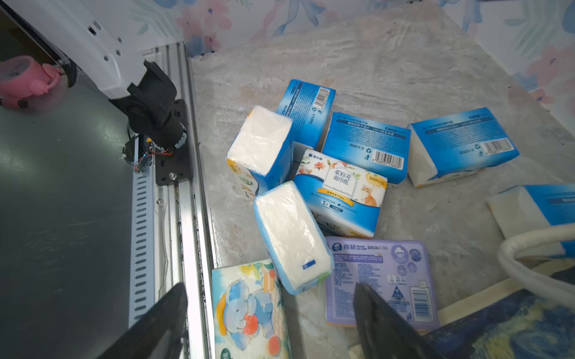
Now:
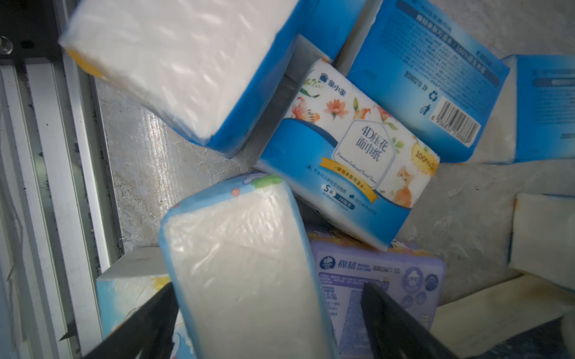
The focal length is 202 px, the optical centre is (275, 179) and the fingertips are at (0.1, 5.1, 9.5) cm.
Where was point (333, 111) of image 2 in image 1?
[318, 167]
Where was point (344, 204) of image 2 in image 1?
[336, 209]
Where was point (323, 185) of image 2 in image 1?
[322, 201]
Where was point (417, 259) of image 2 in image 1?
[400, 241]
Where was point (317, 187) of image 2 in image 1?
[319, 203]
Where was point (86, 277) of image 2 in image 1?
[196, 283]
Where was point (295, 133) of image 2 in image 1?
[302, 180]
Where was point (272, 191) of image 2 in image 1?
[290, 185]
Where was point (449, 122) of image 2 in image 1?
[383, 160]
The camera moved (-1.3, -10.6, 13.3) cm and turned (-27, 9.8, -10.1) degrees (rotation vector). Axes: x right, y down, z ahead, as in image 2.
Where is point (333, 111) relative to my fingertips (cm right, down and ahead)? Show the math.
Match in image 1: (318, 167)
Lens distortion: small, but non-square pixels can throw off triangulation
Depth ≈ 14.8 cm
Right of the camera ≈ 4.3 cm
Down from the camera ≈ -4.7 cm
From the fingertips = (right, down, depth) − fingertips = (4.3, -4.7, 14.8) − (0.1, 5.1, 9.5) = (4.2, -9.8, 5.3) cm
Is that point where the fingertips would close? no
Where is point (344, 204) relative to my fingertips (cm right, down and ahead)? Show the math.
Match in image 1: (336, 209)
Lens distortion: small
With the camera's turn undone = (336, 209) rotated by (27, -9.8, 10.1) degrees = (303, 120)
Shift in y = 120 − 204 = -84 px
Pixels from centre = 120 − 179 = -59 px
Depth = (focal length × move down − pixels from centre × move ahead) / shift = (202 × (-10.6) − (-59) × 13.3) / (-84) = (-2141.2 − (-784.7)) / (-84) = -1356.5 / (-84) = 16.1 cm
Right of the camera = (x − centre x) × depth / focal length = (344 − 275) × 16.1 / 202 = 5.5 cm
Down from the camera = (y − centre y) × depth / focal length = (204 − 179) × 16.1 / 202 = 2.0 cm
From the fingertips = (right, down, depth) − fingertips = (5.5, 2.0, 16.1) − (0.1, 5.1, 9.5) = (5.4, -3.1, 6.6) cm
Is that point where the fingertips would close? no
